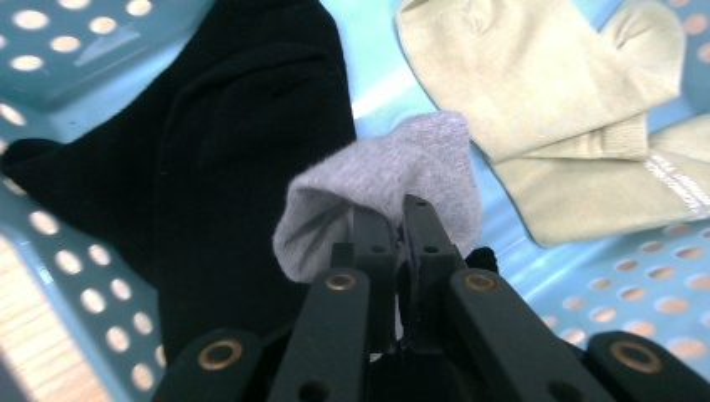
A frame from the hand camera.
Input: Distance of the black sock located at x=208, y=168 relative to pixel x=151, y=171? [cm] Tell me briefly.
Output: Around 2 cm, point to point.
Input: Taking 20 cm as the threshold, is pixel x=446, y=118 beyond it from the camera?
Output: No.
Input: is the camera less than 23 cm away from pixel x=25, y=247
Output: Yes.
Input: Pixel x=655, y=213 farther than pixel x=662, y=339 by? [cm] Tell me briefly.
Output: Something like 4 cm.
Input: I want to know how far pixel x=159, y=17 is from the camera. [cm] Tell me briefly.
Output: 15 cm or so.
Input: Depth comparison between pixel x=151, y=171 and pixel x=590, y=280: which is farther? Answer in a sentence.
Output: Pixel x=590, y=280 is further.
